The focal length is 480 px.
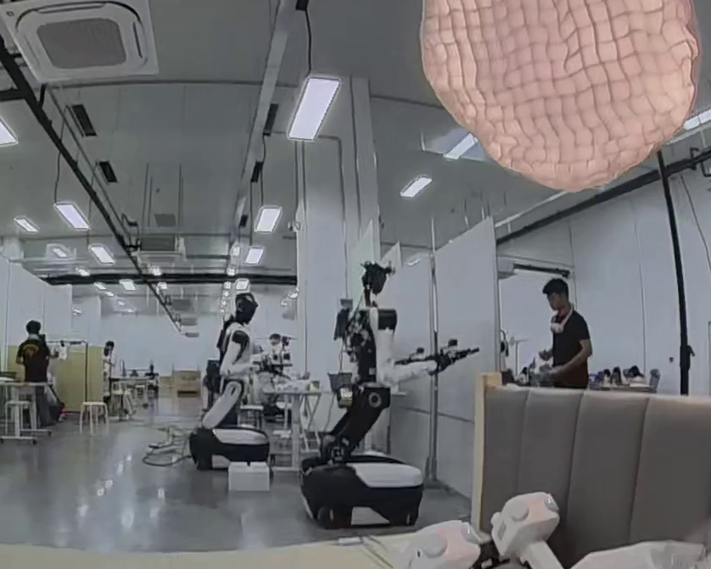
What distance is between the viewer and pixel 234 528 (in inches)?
92.10

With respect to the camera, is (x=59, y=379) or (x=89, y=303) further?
(x=89, y=303)

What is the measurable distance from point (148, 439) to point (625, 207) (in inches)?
317.62

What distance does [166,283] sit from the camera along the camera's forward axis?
712.8 centimetres

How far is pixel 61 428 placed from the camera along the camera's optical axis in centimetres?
542.1

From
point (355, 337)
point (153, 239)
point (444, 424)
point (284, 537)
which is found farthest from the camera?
point (153, 239)

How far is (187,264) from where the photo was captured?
757.3cm

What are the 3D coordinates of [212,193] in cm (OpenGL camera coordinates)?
(-236.2, 160.7, -797.0)

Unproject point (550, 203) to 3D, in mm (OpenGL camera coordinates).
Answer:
(3472, 1509, -8286)

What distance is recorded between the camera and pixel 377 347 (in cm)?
267.3

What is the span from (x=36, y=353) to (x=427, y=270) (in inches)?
206.94

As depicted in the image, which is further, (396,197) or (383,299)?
(396,197)

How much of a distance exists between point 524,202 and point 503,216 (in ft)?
1.930

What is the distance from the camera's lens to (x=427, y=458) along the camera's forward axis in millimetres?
3569

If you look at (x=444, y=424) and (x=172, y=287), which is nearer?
(x=444, y=424)

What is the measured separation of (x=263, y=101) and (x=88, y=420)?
16.052 feet

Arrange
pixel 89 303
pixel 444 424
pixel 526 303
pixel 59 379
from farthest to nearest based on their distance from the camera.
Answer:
pixel 526 303
pixel 89 303
pixel 59 379
pixel 444 424

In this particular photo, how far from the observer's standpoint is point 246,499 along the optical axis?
2.951 metres

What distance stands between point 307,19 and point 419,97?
2554 millimetres

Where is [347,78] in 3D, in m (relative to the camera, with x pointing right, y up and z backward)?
(0.005, 2.918, -6.576)

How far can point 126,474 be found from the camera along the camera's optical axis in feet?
11.240

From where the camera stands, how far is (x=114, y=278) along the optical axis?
6810 millimetres

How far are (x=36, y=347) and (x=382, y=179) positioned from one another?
579.8 cm
